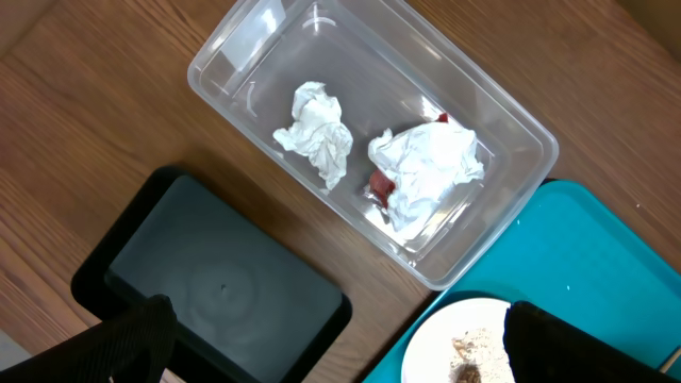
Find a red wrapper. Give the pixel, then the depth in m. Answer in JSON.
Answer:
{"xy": [381, 187], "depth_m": 0.380}

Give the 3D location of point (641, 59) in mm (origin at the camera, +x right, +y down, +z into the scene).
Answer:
(375, -167, 430)

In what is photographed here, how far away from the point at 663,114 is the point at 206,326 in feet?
2.052

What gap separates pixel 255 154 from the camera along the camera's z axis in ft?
1.357

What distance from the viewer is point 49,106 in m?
0.403

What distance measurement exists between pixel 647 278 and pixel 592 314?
0.084 m

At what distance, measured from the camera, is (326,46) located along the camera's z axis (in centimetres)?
41.1

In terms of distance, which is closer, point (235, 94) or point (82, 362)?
point (82, 362)

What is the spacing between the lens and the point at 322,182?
1.332 feet

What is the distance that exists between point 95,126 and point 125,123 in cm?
3.5

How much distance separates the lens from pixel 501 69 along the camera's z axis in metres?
0.423

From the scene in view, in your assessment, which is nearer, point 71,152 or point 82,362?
point 82,362

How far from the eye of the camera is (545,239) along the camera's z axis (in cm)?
42.7

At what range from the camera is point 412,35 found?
334 millimetres

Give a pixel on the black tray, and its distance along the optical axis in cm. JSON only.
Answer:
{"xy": [213, 282], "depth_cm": 41.3}

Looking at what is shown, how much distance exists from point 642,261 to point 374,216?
13.58 inches

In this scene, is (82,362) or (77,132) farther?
(77,132)

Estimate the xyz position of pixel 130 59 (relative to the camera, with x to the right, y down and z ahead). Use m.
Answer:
(-0.251, -0.158, 0.406)

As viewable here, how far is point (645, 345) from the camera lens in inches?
17.17
